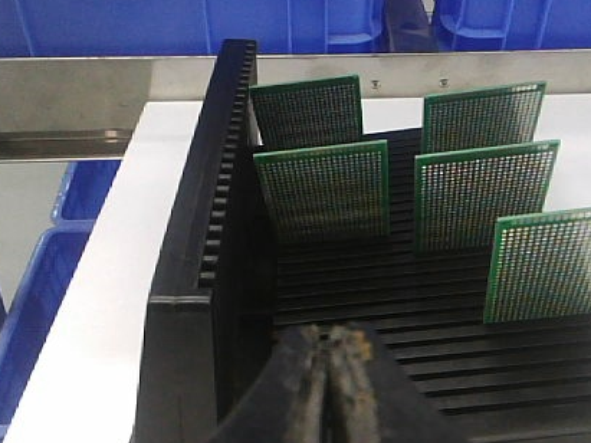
How far away from the viewer does the spot at pixel (312,130) sit?
a. 0.218 metres b. 1.385 metres c. 0.748 metres d. 0.404 metres
=> d
Tell me how far into the scene the spot at pixel (28,271) sits, measured from the camera.
a. 0.103 metres b. 0.933 metres c. 0.447 metres d. 0.214 metres
=> b
For this image, determine the depth of the spot at pixel (368,377).
a. 0.065 metres b. 0.041 metres c. 0.101 metres
=> c
Range to the spot at pixel (476,108)?
a. 0.129 metres b. 0.355 metres c. 0.214 metres d. 0.078 metres
=> b
How far does the camera sit from the spot at pixel (365,354)?
a. 0.110 metres b. 0.198 metres
=> a
For this image, determine the depth of the spot at pixel (522,233).
a. 0.253 metres b. 0.128 metres
=> a
